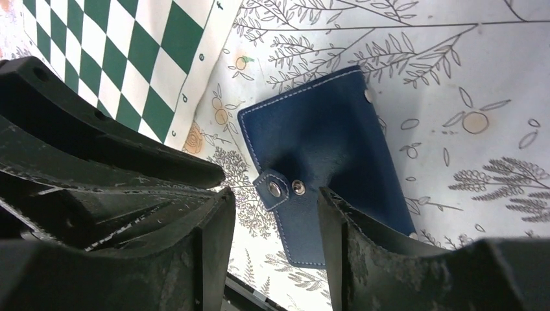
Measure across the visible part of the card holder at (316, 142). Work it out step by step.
Real size ≈ 7.7 cm
Edges: (259, 194), (387, 149)
Size in pixels = √((387 − 259)² + (194 − 149)²) = 136 px
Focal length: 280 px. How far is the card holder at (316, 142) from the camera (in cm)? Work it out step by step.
Distance from the camera = focal length × real size ÷ size in pixels = 280 × 7.7 ÷ 136 = 15.9 cm
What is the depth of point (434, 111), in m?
0.124
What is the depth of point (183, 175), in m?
0.177
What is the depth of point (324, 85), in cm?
13.3
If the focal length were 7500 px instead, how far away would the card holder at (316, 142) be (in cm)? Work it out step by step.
Distance from the camera = focal length × real size ÷ size in pixels = 7500 × 7.7 ÷ 136 = 424.6 cm
